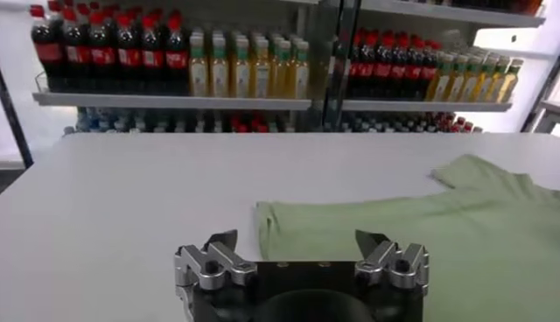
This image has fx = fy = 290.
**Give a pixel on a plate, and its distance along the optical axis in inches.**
I can't see the plate here.

**Find the shirt and give the pixel.**
[420, 236]

**Between the point at [150, 135] and the point at [296, 217], what's the distance?**
13.2in

**Of the point at [122, 189] and the point at [371, 38], which has the smaller depth?**
The point at [122, 189]

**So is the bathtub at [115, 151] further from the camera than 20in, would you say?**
I can't find the bathtub in this picture.

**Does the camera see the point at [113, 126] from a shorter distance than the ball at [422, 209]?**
This photo doesn't show any ball.

